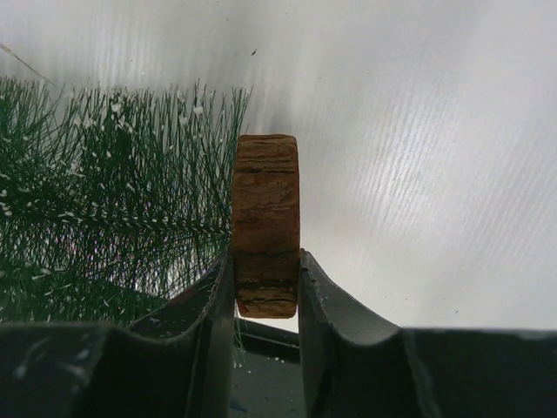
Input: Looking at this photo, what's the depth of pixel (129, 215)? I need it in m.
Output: 0.172 m, roughly.
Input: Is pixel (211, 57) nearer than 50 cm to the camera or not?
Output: yep
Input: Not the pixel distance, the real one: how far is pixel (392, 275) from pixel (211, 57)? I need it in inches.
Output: Around 7.5 in.
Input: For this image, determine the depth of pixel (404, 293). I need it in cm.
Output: It's roughly 24.8 cm from the lens.
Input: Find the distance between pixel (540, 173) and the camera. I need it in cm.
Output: Its depth is about 21.1 cm.
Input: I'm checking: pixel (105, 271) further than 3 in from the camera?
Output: yep
